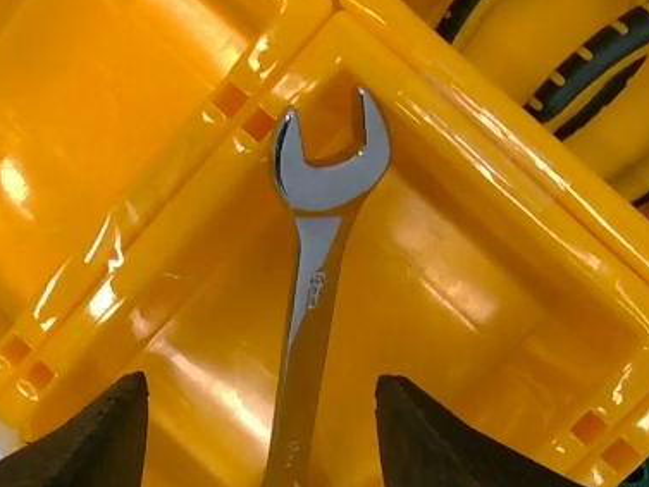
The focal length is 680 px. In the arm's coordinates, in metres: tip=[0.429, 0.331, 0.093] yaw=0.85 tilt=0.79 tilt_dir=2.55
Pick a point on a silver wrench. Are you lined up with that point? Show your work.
Silver wrench: at (310, 317)
Going straight down, the gripper lands at: (283, 355)
Gap right in the picture ≈ 0.008 m
Gap up in the picture ≈ 0.012 m
Picture right, in the arm's axes = (cos(yaw), sin(yaw)) = (cos(0.85), sin(0.85)) = (0.660, 0.751)
Picture up, in the arm's axes = (-sin(yaw), cos(yaw)) = (-0.751, 0.660)
Move = gap right × picture right + gap up × picture up = 0.008 × (0.660, 0.751) + 0.012 × (-0.751, 0.660) = (-0.004, 0.014) m
Goal = tip + move = (0.429, 0.331) + (-0.004, 0.014) = (0.425, 0.345) m
Distance to move = √((-0.004)² + 0.014²) = 0.015 m
Lined up (within 0.02 m)? 0.015 < 0.02, so yes
